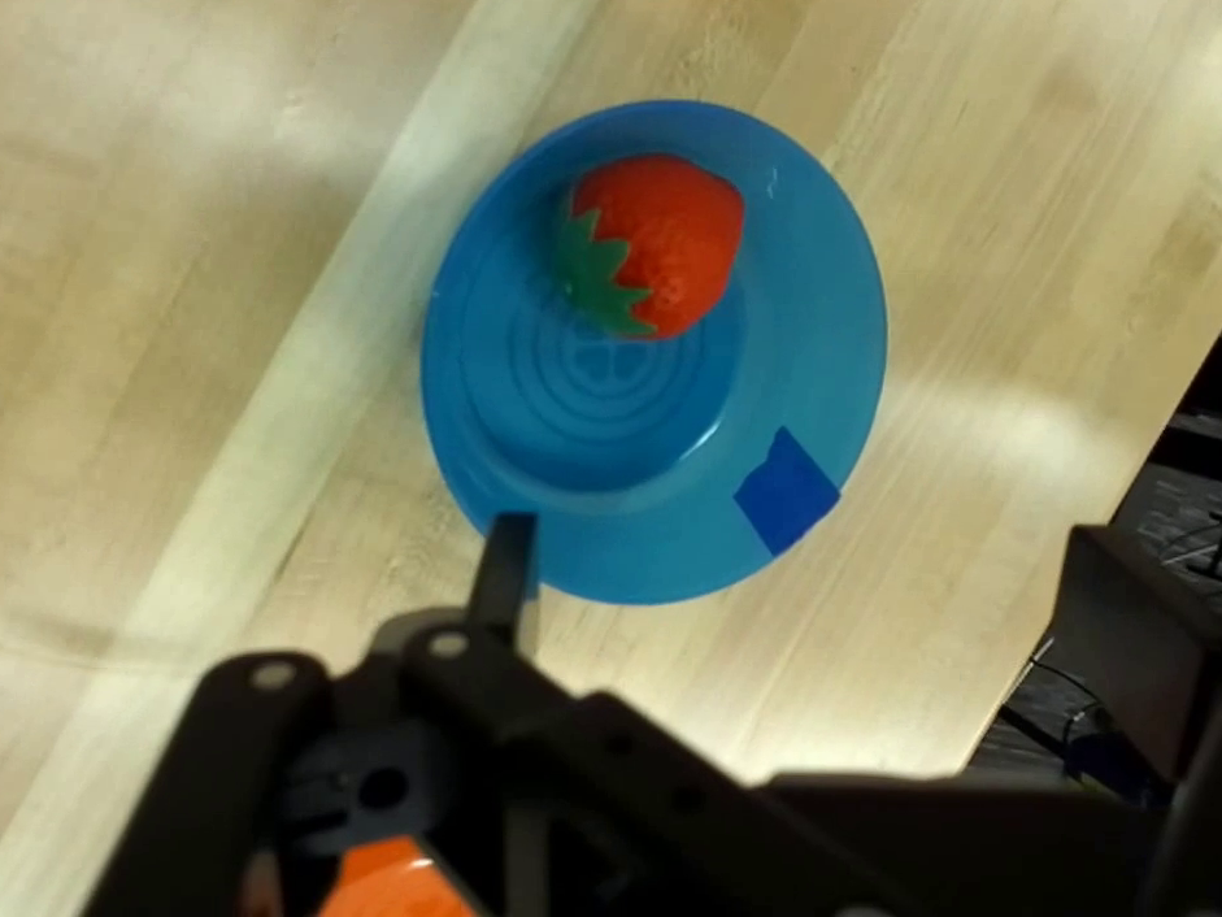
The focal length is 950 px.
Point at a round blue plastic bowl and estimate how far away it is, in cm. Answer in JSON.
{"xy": [816, 333], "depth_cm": 26.5}
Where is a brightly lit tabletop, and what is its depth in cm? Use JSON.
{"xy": [1043, 429], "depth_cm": 34.0}
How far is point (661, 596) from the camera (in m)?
0.25
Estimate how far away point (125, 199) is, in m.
0.22
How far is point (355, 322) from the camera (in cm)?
24.6
